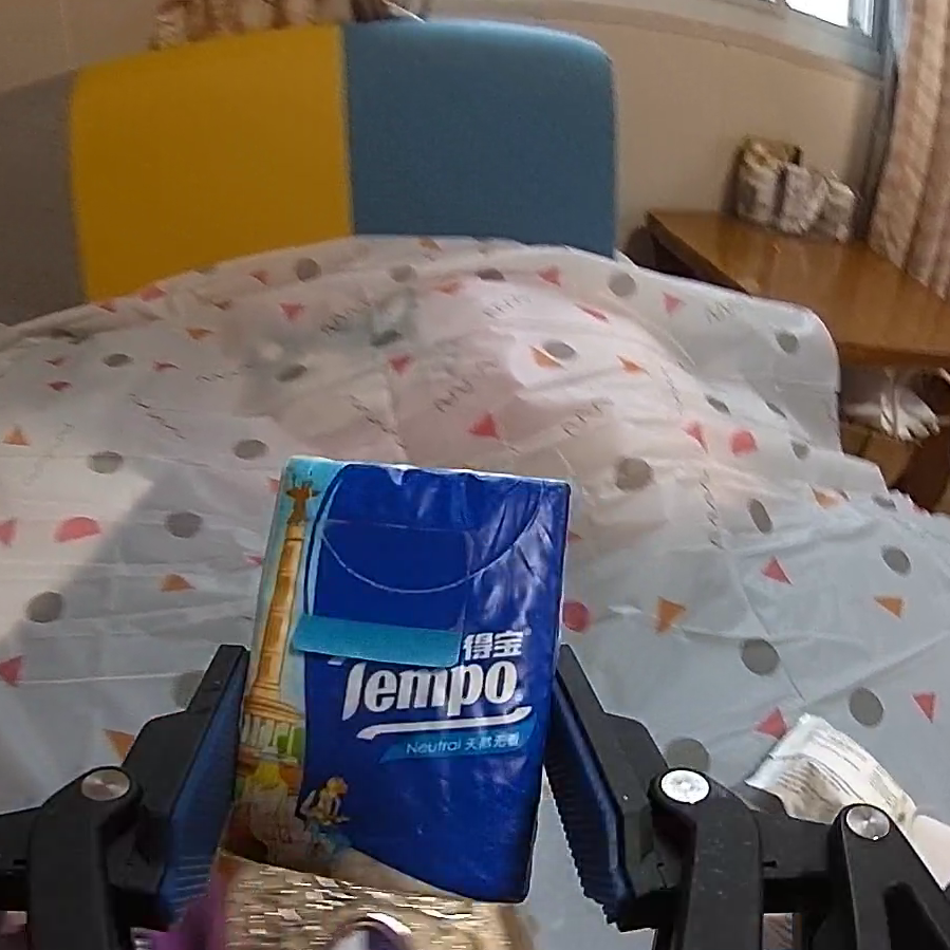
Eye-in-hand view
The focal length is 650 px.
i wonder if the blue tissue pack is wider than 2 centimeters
yes
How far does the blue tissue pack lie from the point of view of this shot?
9.3 centimeters
